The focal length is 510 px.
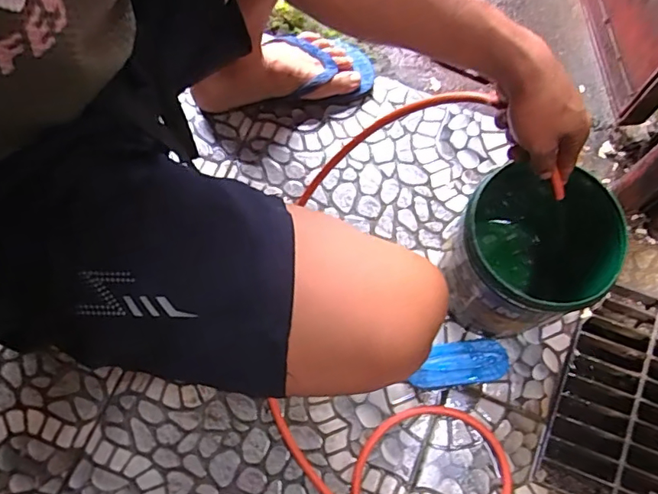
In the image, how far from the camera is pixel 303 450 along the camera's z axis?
0.634 m

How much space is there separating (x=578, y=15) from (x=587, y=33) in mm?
43

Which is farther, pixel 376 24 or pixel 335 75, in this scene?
pixel 335 75

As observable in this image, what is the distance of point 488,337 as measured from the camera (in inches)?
25.71

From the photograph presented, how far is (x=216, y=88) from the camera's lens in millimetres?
709

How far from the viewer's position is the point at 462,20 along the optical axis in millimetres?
427

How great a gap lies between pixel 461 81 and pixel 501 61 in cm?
44.3

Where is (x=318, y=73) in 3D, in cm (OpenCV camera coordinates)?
(-1.3, -24.5, 76.0)

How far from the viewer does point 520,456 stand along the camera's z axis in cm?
62.2

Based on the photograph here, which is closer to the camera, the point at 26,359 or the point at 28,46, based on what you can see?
the point at 28,46

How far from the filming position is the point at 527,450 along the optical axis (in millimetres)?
624

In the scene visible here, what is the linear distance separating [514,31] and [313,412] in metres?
0.481

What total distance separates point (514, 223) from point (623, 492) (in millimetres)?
375

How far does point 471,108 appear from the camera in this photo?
790 millimetres

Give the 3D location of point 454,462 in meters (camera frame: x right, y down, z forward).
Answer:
(0.161, 0.276, 0.622)

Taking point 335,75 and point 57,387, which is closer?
point 57,387

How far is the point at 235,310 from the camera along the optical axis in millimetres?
350

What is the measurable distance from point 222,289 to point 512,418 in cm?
46.7

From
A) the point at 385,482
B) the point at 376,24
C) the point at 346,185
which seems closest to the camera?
the point at 376,24

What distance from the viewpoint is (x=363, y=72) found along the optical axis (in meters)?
0.784

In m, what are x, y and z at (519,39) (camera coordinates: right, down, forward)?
(0.154, -0.166, 0.422)

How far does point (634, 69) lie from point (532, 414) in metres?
0.500

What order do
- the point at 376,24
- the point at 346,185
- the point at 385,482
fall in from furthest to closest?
1. the point at 346,185
2. the point at 385,482
3. the point at 376,24
